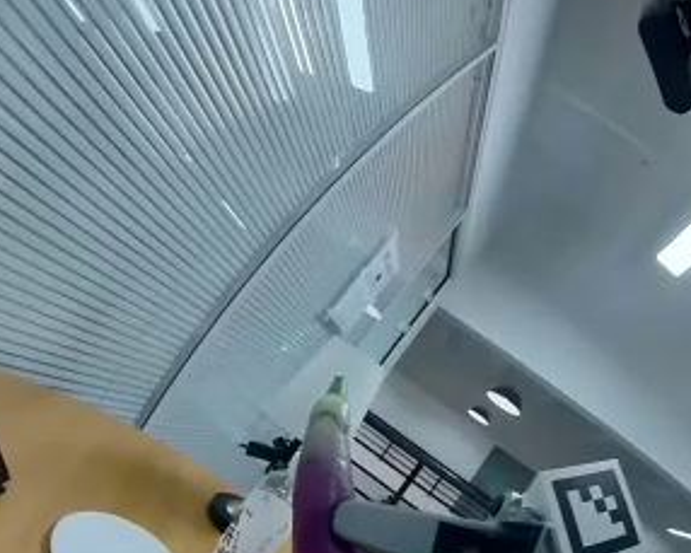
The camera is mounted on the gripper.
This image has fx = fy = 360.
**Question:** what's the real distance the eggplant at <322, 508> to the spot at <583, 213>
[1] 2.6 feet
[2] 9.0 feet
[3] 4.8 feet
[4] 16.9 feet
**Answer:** 2

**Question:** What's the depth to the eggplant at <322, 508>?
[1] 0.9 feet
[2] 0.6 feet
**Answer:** 2

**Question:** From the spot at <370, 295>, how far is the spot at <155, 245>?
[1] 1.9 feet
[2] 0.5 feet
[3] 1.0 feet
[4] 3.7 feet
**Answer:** 4

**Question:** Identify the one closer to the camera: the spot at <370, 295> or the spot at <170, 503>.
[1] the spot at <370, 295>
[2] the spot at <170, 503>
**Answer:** 2

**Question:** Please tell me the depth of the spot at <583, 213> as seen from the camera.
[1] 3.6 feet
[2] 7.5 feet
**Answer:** 2

